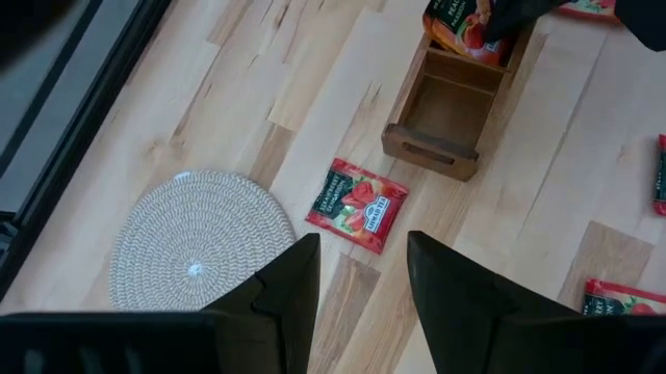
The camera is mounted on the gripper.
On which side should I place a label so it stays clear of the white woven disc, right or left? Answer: right
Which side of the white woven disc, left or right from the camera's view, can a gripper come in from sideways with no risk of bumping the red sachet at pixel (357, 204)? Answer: left
